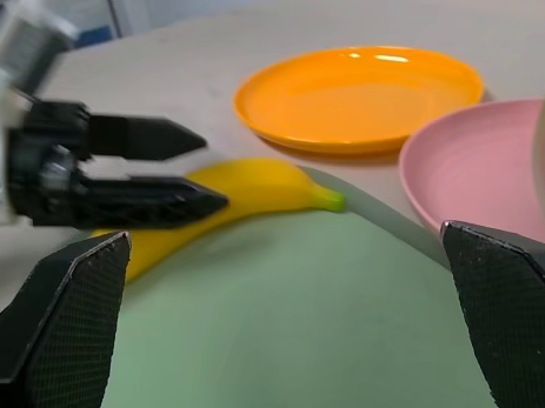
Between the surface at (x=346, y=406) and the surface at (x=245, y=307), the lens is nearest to the surface at (x=346, y=406).
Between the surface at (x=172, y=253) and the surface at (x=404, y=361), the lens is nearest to the surface at (x=404, y=361).
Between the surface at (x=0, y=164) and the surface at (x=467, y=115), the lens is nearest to the surface at (x=0, y=164).
